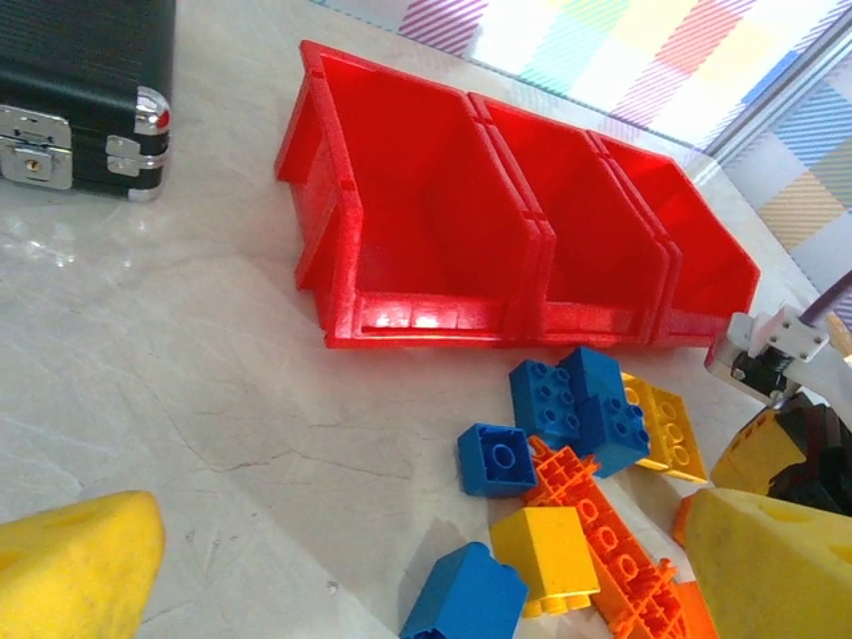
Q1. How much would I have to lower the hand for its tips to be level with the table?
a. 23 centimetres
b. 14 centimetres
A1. b.

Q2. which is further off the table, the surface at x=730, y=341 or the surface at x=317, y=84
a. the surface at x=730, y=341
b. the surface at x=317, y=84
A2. a.

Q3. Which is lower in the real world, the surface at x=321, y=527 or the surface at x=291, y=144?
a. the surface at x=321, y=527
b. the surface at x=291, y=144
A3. a.

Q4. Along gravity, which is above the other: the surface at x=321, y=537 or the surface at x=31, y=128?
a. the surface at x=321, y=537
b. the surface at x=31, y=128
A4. b.

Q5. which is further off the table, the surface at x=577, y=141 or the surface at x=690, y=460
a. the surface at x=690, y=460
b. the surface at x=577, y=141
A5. b.

